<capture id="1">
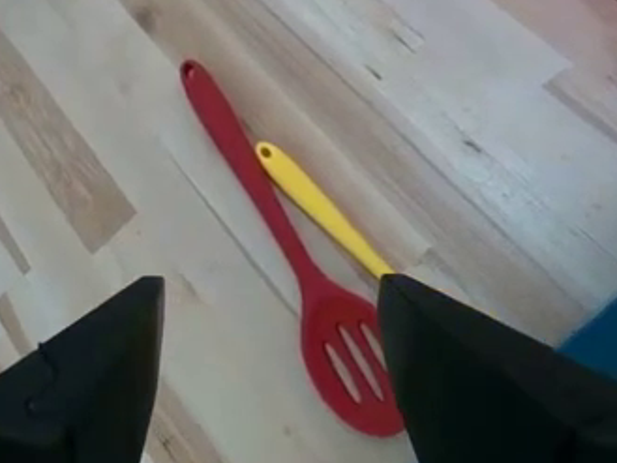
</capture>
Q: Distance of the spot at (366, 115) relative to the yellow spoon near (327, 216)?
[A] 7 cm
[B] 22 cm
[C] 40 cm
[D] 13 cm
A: [A]
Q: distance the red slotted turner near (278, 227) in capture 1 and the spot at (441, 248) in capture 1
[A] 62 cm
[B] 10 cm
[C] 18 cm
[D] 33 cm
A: [B]
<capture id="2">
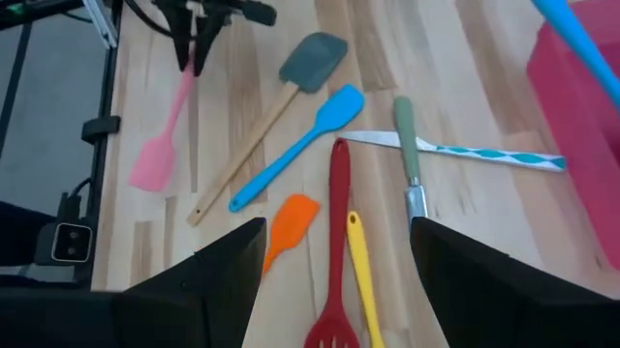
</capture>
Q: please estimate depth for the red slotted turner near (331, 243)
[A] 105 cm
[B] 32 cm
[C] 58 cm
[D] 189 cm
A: [B]
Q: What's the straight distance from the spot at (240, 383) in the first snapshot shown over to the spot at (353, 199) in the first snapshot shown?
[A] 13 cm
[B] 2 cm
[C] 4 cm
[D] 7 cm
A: [A]
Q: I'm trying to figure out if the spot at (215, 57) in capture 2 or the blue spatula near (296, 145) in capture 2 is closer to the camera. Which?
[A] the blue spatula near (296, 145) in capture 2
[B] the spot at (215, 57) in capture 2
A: [A]
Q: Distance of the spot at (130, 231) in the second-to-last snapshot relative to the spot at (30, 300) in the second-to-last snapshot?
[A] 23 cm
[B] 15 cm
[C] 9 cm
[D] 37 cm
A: [C]
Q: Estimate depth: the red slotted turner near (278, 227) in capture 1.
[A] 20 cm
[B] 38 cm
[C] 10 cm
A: [B]
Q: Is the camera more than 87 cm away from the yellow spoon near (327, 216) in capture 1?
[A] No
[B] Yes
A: [A]
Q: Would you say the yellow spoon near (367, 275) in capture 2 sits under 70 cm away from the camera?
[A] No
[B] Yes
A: [B]
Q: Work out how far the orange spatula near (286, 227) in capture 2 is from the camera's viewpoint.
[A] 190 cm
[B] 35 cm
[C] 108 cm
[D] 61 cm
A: [B]
